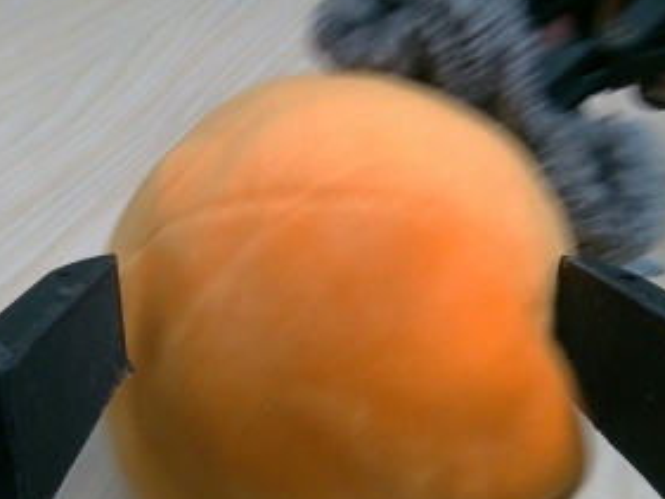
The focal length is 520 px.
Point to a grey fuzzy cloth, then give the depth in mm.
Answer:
[483, 69], 144 mm

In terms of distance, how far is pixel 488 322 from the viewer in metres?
0.084

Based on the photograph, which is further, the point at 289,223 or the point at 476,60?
the point at 476,60

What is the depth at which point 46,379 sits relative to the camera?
0.210 feet

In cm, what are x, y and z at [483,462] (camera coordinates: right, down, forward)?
(2.3, 3.3, 8.2)

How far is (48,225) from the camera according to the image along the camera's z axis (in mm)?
212

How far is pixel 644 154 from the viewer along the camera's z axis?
0.481 feet

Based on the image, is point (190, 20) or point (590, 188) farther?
point (190, 20)

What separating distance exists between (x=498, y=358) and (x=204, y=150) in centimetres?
6.5

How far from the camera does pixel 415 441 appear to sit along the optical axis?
3.15 inches

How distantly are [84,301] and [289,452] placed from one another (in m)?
0.040

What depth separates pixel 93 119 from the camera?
0.885ft

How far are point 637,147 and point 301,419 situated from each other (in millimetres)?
122

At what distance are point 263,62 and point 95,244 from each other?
192 millimetres

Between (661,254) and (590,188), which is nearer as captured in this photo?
(590,188)

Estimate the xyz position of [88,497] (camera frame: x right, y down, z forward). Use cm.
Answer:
(-7.1, 7.3, 14.4)

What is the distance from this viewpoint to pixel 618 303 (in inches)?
3.30

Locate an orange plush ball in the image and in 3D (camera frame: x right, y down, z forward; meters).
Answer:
(344, 306), at (0.002, 0.009, 0.082)

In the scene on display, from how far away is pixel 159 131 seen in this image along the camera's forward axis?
0.273m
